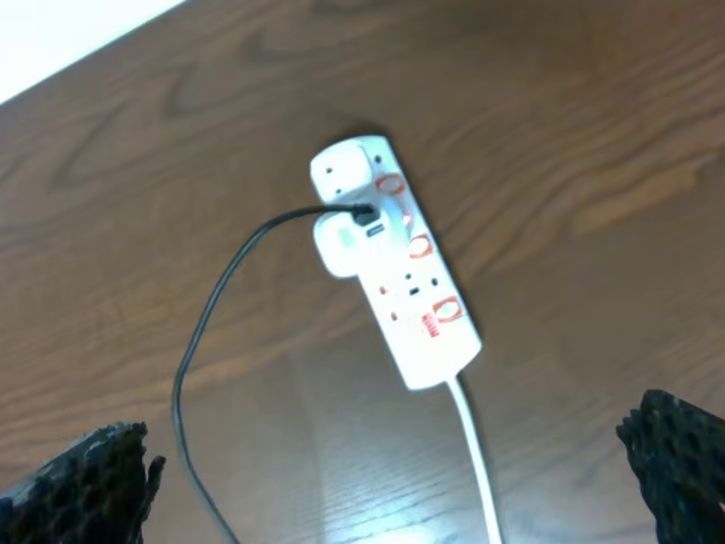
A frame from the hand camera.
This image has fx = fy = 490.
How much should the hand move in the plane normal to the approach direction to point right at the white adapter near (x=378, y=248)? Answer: right: 0.005 m and down: 0.066 m
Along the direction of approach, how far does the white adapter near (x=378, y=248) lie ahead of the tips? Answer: ~0.265 m
